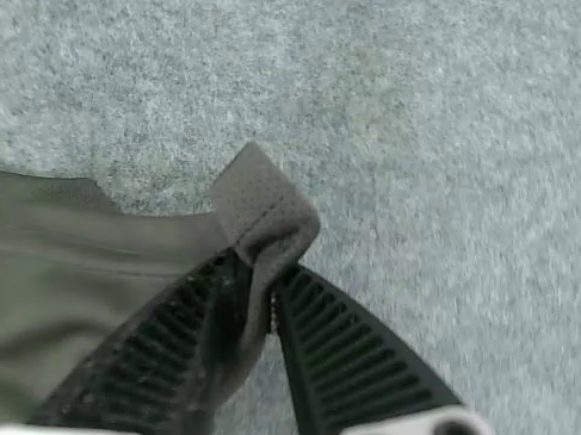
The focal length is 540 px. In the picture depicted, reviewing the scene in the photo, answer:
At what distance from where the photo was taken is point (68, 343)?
0.174 meters

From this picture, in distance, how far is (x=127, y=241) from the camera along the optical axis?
0.617 feet

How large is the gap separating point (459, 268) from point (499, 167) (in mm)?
59

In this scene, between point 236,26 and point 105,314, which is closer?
point 105,314

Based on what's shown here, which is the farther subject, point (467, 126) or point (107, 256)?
point (467, 126)

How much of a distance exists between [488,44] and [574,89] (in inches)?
2.56

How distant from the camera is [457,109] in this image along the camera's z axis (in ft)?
0.898

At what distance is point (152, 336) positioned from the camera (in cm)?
10.2

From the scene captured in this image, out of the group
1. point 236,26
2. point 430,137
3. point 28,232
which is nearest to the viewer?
point 28,232

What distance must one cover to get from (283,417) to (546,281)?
160 millimetres

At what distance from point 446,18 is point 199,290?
0.220 meters

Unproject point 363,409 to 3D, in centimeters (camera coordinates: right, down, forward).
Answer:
(1.2, 3.0, 8.8)

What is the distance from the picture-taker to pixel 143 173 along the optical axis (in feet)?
0.681

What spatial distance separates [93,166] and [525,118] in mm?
223

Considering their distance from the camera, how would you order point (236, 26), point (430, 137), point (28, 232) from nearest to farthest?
point (28, 232) → point (236, 26) → point (430, 137)

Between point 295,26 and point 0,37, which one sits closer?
point 0,37

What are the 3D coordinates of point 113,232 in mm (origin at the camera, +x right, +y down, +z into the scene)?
(-61, 5, 188)

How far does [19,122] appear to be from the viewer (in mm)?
190

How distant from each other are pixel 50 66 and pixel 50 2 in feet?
0.079

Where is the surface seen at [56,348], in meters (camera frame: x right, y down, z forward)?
(-0.073, 0.041, 0.173)

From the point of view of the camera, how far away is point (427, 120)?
265 mm

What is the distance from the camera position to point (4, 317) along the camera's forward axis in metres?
0.171

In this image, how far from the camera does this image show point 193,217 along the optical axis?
8.07 inches
